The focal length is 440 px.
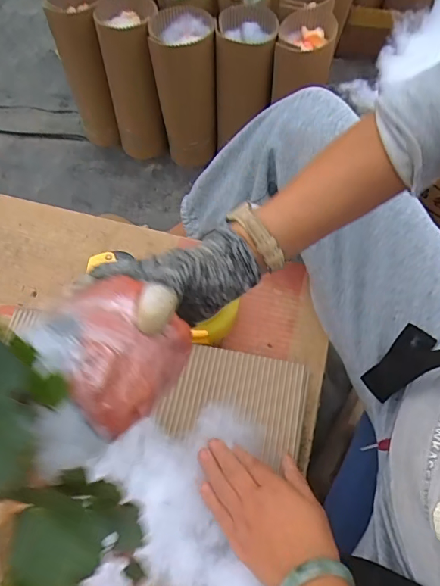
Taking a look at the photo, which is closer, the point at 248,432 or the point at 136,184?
the point at 248,432

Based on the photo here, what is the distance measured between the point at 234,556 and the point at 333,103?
453mm

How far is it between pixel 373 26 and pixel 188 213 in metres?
0.723

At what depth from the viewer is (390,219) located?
1.508ft

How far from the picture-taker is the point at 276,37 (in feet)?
2.124

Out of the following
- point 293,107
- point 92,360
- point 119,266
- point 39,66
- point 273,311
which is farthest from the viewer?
point 39,66

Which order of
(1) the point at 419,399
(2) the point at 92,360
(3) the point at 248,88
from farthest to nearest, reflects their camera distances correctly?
(3) the point at 248,88
(1) the point at 419,399
(2) the point at 92,360

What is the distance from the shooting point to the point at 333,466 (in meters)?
0.684

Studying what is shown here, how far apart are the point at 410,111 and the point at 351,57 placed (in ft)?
2.921

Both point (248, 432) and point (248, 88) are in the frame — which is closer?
point (248, 432)

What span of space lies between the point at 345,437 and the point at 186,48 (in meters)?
0.640

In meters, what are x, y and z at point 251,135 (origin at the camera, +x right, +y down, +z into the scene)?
(0.038, -0.188, 0.531)

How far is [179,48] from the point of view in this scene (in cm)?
65.9

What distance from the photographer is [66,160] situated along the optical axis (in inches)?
34.80

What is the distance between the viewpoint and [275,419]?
459mm

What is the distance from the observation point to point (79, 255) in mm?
568

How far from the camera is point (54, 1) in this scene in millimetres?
697

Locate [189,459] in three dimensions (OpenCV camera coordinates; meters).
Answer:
(-0.029, 0.160, 0.424)

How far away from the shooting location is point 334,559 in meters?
0.338

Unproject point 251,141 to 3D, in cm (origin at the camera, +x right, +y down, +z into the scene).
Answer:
(3.8, -18.1, 53.0)

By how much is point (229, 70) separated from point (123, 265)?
0.507m

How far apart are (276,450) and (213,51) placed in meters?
0.577

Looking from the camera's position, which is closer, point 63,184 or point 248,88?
point 248,88
